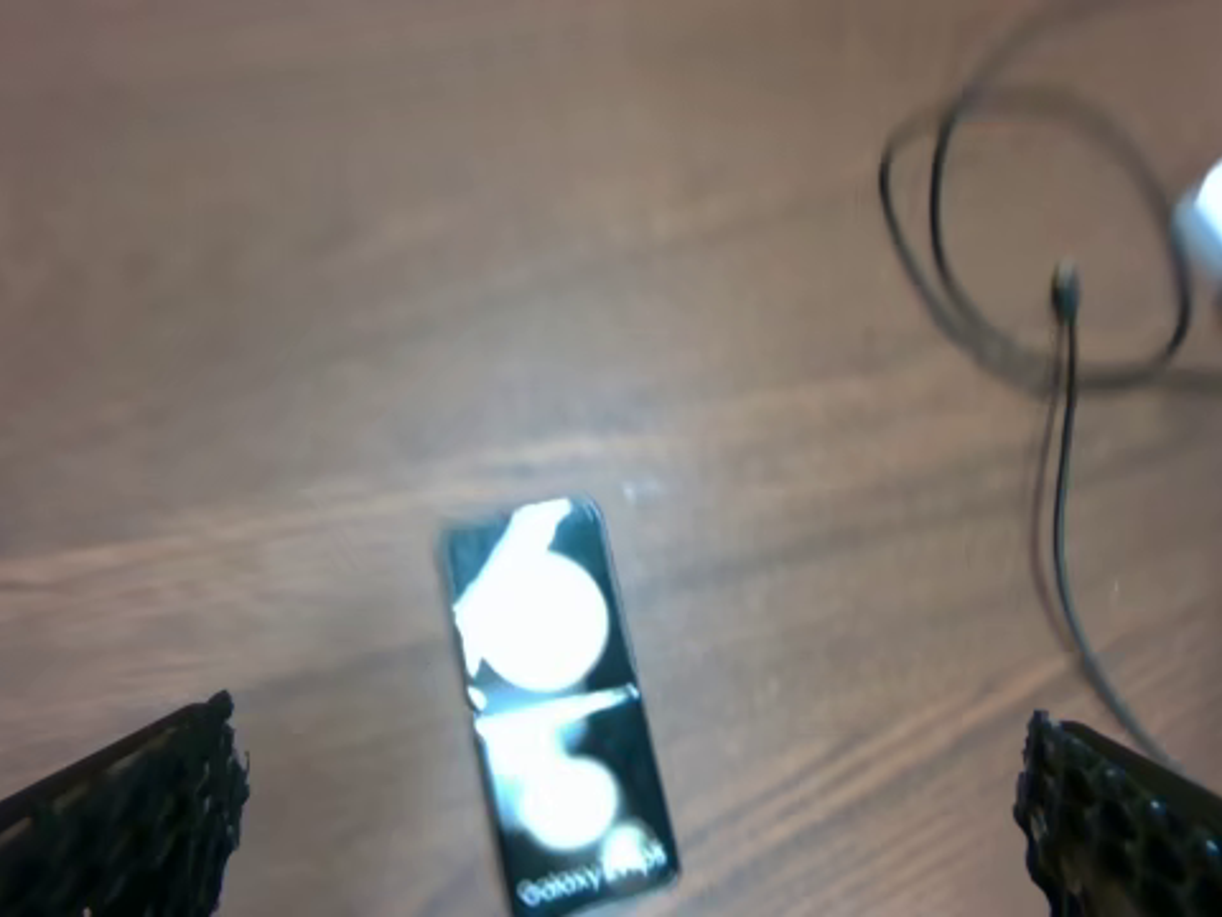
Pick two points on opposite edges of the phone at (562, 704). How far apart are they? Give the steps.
Real size: about 7.0 cm
Edge pixels: (474, 725), (638, 688)
Size in the image = sqrt((638 - 474)^2 + (725 - 688)^2) = 168 px
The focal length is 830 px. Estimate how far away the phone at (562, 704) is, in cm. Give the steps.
Distance = focal length * real size / size in the image = 830 * 7.0 / 168 = 34.6 cm
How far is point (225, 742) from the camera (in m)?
0.095
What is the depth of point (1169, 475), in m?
0.451
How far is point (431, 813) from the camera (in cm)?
32.7
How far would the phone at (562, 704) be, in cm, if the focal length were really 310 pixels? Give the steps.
Distance = focal length * real size / size in the image = 310 * 7.0 / 168 = 12.9 cm
